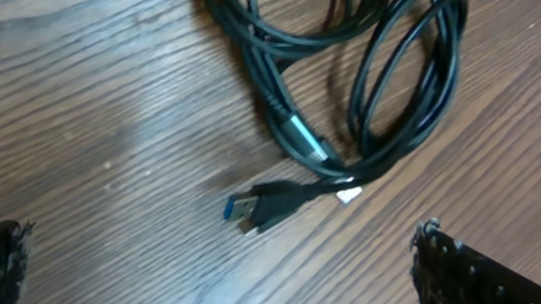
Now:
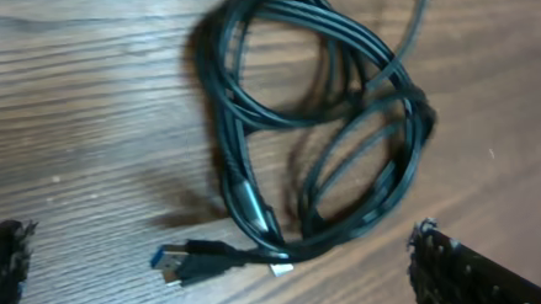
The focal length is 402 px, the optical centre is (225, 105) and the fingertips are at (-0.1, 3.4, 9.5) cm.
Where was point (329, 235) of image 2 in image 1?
[388, 149]
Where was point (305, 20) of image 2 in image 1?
out of view
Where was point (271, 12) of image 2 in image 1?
out of view
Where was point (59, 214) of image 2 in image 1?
[121, 198]
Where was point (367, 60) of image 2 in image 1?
out of view
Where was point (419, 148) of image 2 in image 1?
[457, 36]
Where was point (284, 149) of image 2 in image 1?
[320, 76]
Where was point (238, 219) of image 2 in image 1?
[295, 156]
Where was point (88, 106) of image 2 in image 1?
[117, 86]
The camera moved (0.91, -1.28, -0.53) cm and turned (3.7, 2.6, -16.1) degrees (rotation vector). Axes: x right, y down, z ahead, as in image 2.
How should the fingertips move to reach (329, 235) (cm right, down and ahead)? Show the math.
Same point in image 1: (388, 149)
Lens distortion: small
Corrected for the turn = (388, 149) rotated by (-3.7, -2.6, 16.1) degrees = (347, 215)
Disparity in y = 215 - 235 = -20 px
Pixels from centre = 215 - 105 = 110 px
Depth = (focal length * move down - pixels from centre * move ahead) / disparity = (402 * (-1.28) - 110 * (-0.53)) / (-20) = (-514.56 - (-58.3)) / (-20) = -456.26 / (-20) = 22.8 cm
Right of the camera = (x - centre x) * depth / focal length = (329 - 225) * 22.8 / 402 = 5.9 cm
Down from the camera = (y - centre y) * depth / focal length = (235 - 105) * 22.8 / 402 = 7.4 cm
From the fingertips = (right, down, depth) - fingertips = (5.9, 7.4, 22.8) - (-0.1, 3.4, 9.5) = (6.0, 4.0, 13.3) cm
Would the fingertips close on that exact spot? no
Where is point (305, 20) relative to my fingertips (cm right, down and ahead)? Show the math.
Same point in image 1: out of view, so can't triangulate
Depth: about 21.4 cm
Right of the camera = (x - centre x) * depth / focal length = (305 - 225) * 21.4 / 402 = 4.3 cm
Down from the camera = (y - centre y) * depth / focal length = (20 - 105) * 21.4 / 402 = -4.5 cm
From the fingertips = (right, down, depth) - fingertips = (4.3, -4.5, 21.4) - (-0.1, 3.4, 9.5) = (4.4, -7.9, 11.9) cm
Would the fingertips close on that exact spot? no
